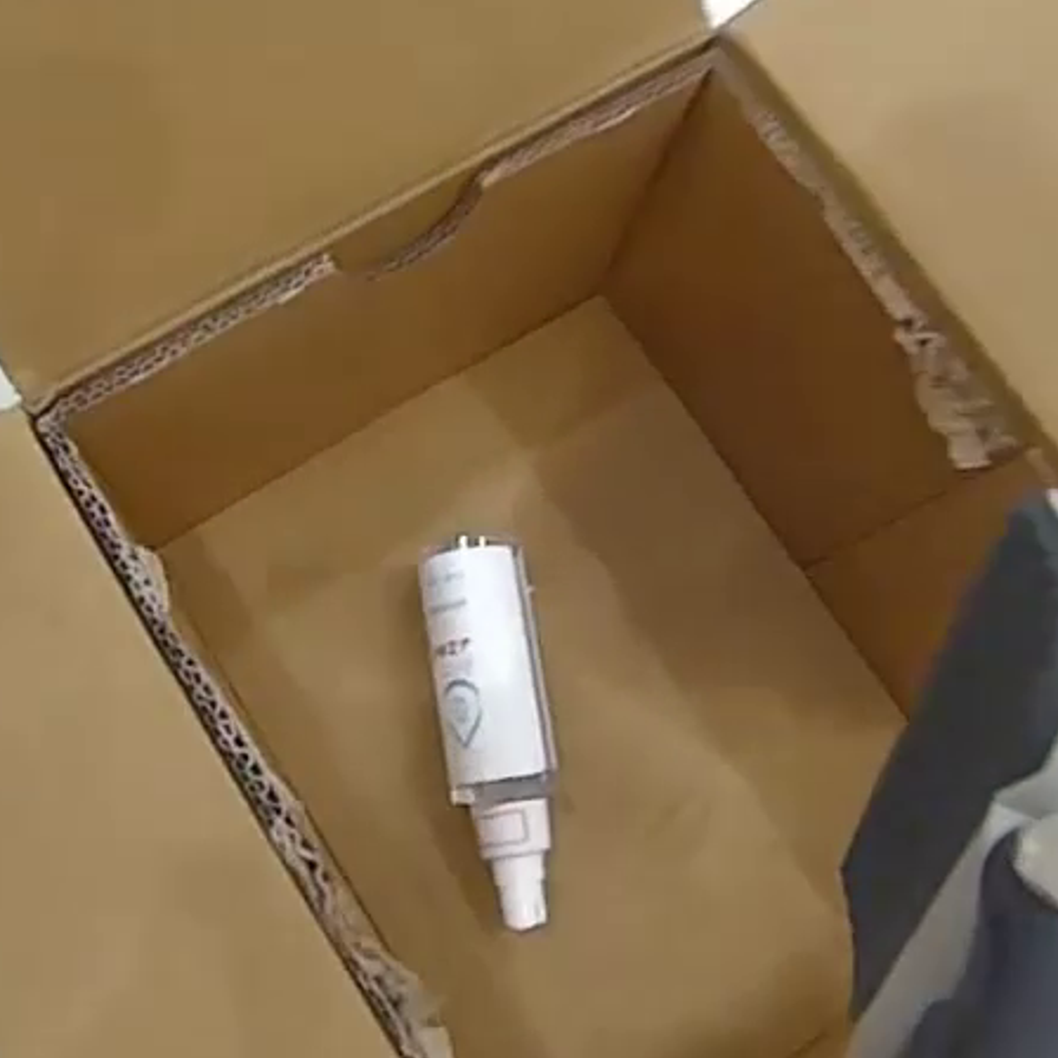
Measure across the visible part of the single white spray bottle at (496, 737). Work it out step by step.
Actual size ≈ 13.6 cm
Opposite edges: (467, 534), (524, 931)
Size in the image = sqrt((524 - 467)^2 + (931 - 534)^2) = 401 px
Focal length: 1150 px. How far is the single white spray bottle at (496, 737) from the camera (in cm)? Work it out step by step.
Distance = focal length * actual size / size in the image = 1150 * 13.6 / 401 = 39.0 cm
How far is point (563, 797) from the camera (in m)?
0.431
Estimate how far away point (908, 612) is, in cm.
41.5
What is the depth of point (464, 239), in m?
0.359
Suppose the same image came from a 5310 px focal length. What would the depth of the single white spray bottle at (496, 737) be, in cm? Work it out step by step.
Distance = focal length * actual size / size in the image = 5310 * 13.6 / 401 = 180.1 cm
